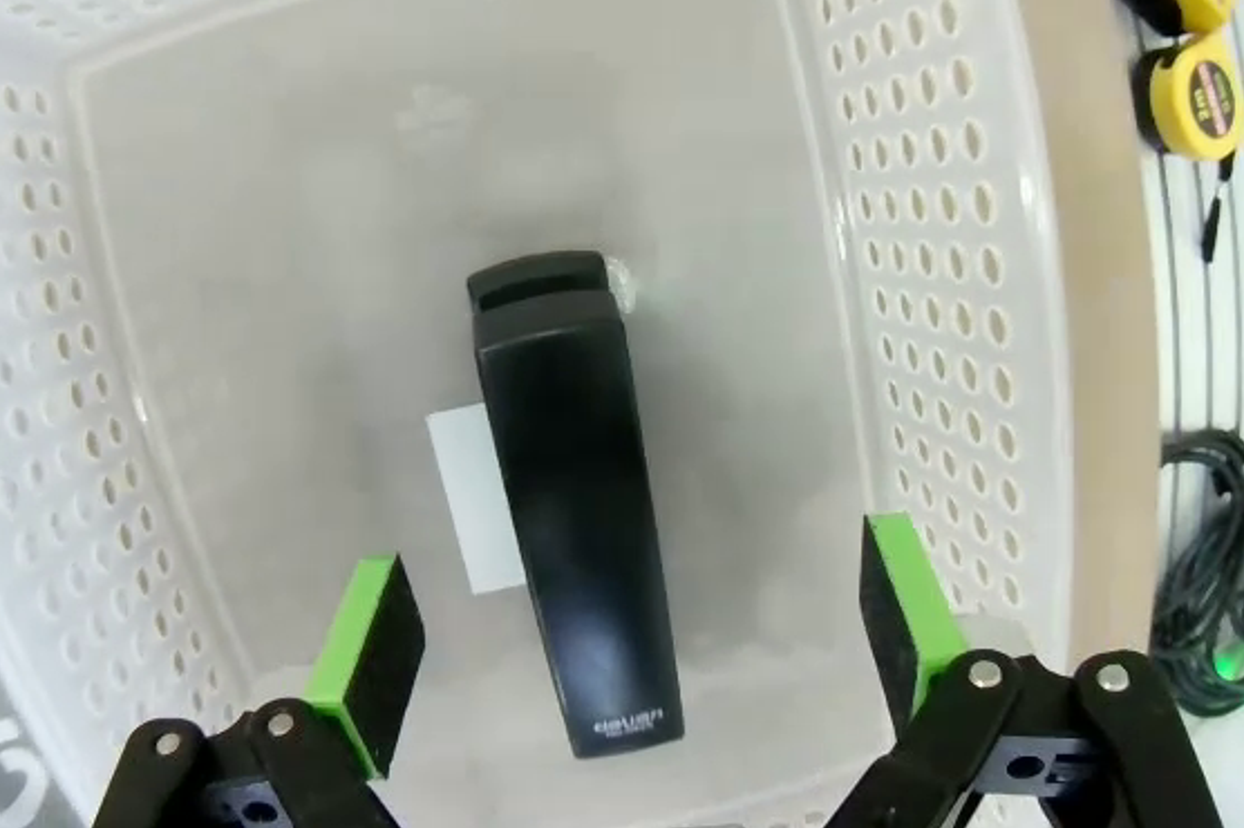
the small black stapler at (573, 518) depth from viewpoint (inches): 6
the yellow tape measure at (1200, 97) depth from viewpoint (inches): 12
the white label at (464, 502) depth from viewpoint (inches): 8
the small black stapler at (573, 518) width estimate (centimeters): 3
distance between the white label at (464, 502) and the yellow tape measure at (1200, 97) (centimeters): 38
